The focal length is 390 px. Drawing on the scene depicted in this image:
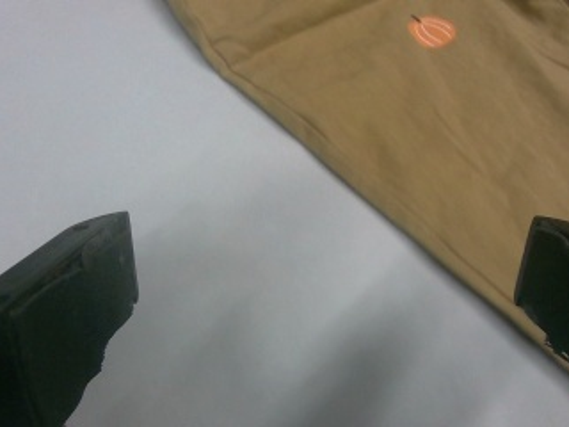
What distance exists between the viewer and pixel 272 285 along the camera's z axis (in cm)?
12.9

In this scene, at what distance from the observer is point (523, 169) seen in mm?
159

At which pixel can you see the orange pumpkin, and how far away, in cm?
[431, 31], 19.4 cm

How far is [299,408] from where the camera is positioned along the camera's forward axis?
113mm

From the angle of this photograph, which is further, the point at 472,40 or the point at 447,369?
the point at 472,40

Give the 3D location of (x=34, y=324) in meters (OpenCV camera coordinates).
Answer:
(-0.037, 0.017, 0.057)

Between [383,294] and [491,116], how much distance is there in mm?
102

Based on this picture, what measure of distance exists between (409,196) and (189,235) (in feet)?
0.277

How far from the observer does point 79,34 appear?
181 millimetres

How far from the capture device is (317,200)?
146mm

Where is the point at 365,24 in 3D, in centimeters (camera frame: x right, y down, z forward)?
(4.1, -9.6, 19.3)

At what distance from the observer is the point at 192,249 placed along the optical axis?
13.4 centimetres

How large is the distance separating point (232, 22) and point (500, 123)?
13.6 centimetres

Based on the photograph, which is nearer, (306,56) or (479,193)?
(479,193)

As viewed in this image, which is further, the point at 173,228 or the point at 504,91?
the point at 504,91

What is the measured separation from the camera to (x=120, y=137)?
15.4cm

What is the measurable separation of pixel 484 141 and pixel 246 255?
114mm

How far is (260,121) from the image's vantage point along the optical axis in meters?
0.162
